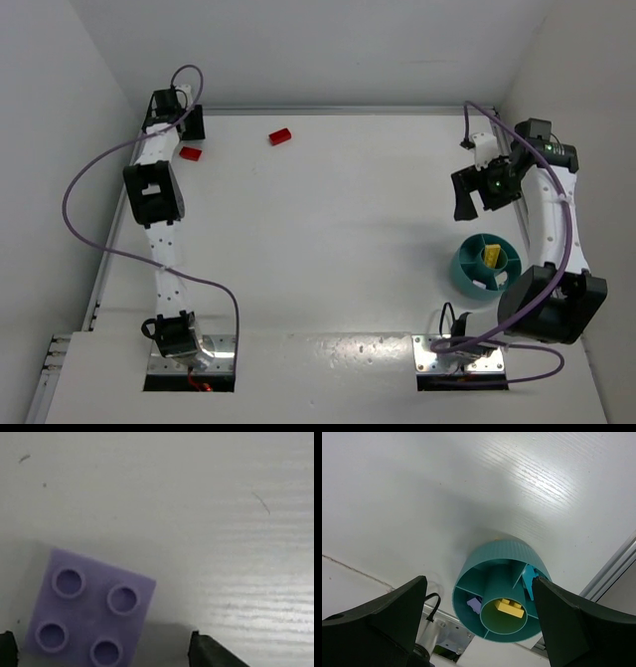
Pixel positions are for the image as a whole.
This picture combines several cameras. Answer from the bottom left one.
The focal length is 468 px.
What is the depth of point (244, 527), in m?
0.149
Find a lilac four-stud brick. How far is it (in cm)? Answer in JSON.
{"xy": [91, 614], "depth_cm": 13.5}
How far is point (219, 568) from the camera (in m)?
0.150
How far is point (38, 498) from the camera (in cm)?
14.9
